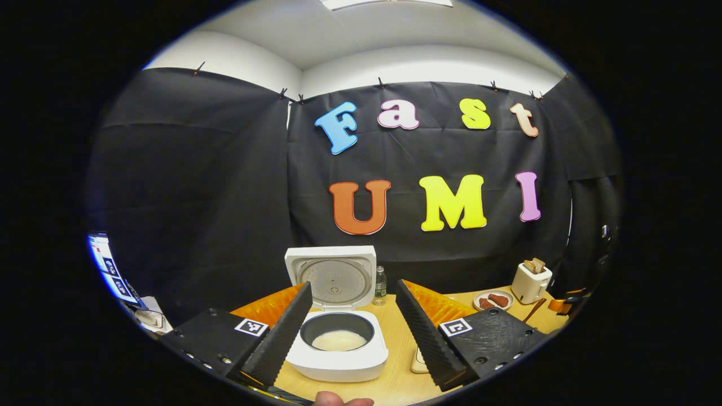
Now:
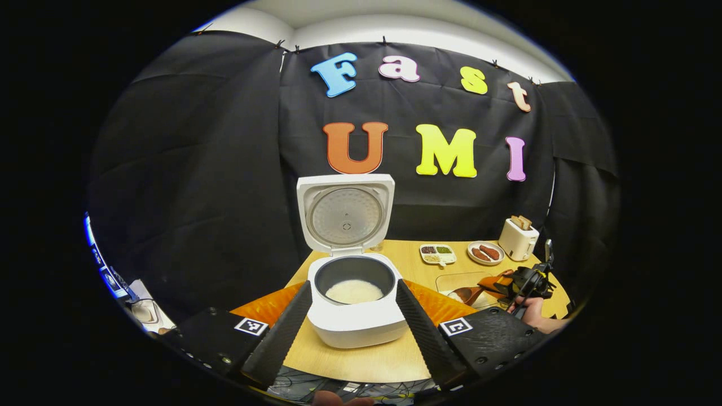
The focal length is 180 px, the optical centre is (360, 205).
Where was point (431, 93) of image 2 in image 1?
[432, 139]
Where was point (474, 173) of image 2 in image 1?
[483, 222]
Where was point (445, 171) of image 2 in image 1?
[452, 225]
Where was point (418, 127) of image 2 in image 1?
[422, 181]
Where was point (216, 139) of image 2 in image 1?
[229, 195]
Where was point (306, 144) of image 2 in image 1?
[314, 204]
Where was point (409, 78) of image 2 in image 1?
[408, 125]
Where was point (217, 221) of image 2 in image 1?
[230, 268]
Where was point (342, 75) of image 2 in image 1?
[343, 129]
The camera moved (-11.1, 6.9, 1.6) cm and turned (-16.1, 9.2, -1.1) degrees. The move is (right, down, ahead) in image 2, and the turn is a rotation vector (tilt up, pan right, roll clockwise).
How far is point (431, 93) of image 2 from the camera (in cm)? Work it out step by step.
Same point in image 1: (432, 139)
Lens distortion: too large to triangulate
Depth ~ 66.7 cm
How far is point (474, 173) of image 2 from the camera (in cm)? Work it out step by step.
Same point in image 1: (483, 222)
Lens distortion: too large to triangulate
Depth ~ 76.0 cm
